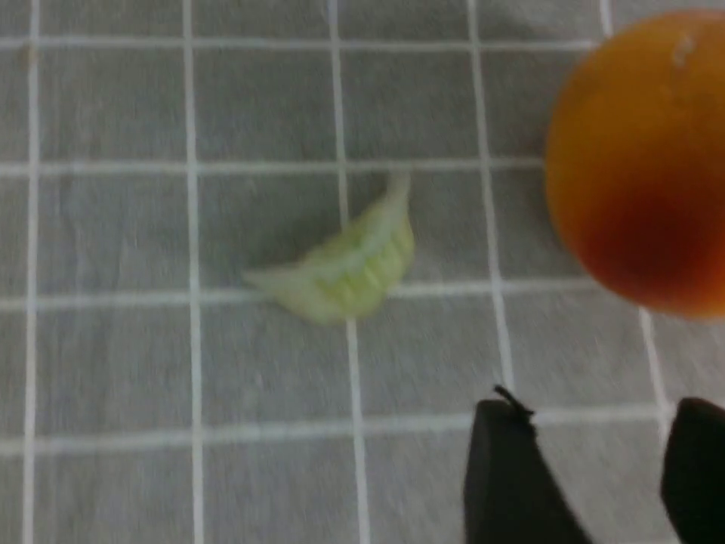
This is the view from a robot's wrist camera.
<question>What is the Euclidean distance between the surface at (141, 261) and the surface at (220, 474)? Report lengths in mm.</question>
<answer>68 mm or so.</answer>
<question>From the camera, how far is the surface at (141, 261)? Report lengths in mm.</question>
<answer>I'd say 204 mm.</answer>
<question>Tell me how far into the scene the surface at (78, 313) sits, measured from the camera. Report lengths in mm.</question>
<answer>The surface at (78, 313) sits about 199 mm away.</answer>
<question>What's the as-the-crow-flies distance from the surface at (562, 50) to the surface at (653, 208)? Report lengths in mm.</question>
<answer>approx 85 mm</answer>
